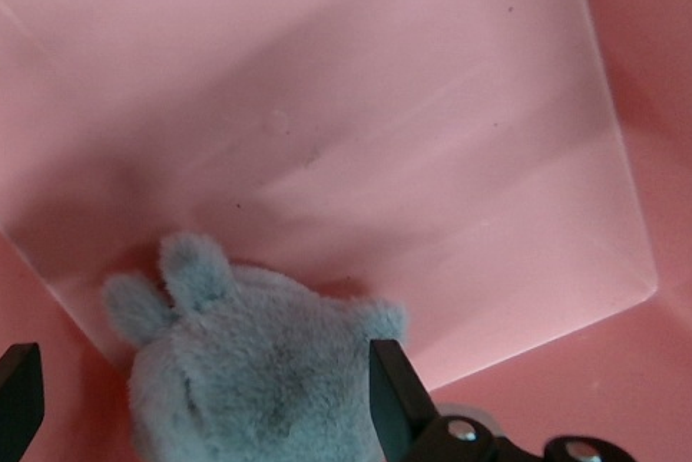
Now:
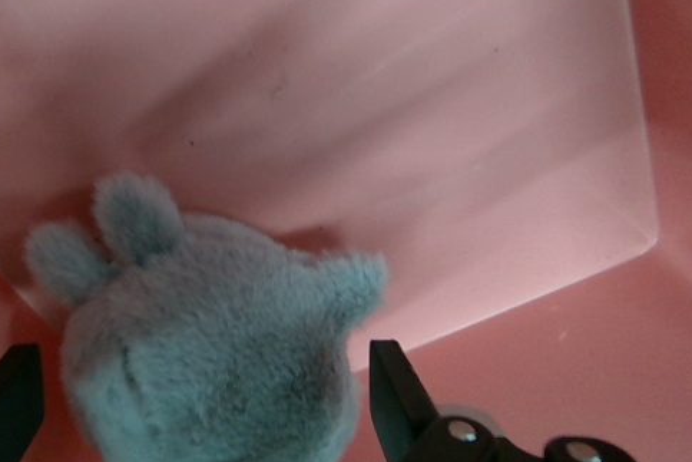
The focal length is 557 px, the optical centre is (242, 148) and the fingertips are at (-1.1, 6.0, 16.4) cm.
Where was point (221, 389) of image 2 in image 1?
[269, 415]
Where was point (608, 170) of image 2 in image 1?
[606, 224]
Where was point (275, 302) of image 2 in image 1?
[312, 340]
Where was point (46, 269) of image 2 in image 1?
[118, 313]
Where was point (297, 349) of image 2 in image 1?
[331, 382]
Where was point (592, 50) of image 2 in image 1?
[581, 124]
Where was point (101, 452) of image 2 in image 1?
out of view
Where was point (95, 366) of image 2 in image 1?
[161, 396]
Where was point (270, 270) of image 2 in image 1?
[306, 314]
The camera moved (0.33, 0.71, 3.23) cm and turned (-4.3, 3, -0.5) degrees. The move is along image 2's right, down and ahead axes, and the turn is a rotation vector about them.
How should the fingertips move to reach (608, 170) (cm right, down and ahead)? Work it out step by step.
Same point in image 1: (606, 224)
Lens distortion: small
With the camera's turn undone = (606, 224) rotated by (4.3, -3, 0.5) degrees = (563, 183)
Shift in x = 563 - 608 = -45 px
Pixels from centre = 563 - 242 = 321 px
Depth = (focal length × move right - pixels from centre × move ahead) / shift = (557 × 0.33 - 321 × 3.23) / (-45) = (183.81 - 1036.83) / (-45) = -853.02 / (-45) = 19.0 cm
Right of the camera = (x - centre x) × depth / focal length = (608 - 242) × 19.0 / 557 = 12.5 cm
Down from the camera = (y - centre y) × depth / focal length = (170 - 148) × 19.0 / 557 = 0.8 cm
Offset = (right, down, depth) - fingertips = (12.5, 0.8, 19.0) - (-1.1, 6.0, 16.4) = (13.6, -5.2, 2.6) cm
Between the fingers? no
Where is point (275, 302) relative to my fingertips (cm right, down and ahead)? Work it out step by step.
Same point in image 1: (312, 340)
Lens distortion: small
With the camera's turn undone = (312, 340) rotated by (4.3, -3, 0.5) degrees = (280, 294)
Shift in y = 294 - 302 = -8 px, too small to triangulate
Estimated depth ≈ 14.9 cm
Right of the camera = (x - centre x) × depth / focal length = (275 - 242) × 14.9 / 557 = 0.9 cm
Down from the camera = (y - centre y) × depth / focal length = (302 - 148) × 14.9 / 557 = 4.1 cm
Offset = (right, down, depth) - fingertips = (0.9, 4.1, 14.9) - (-1.1, 6.0, 16.4) = (2.0, -1.9, -1.5) cm
Between the fingers? no
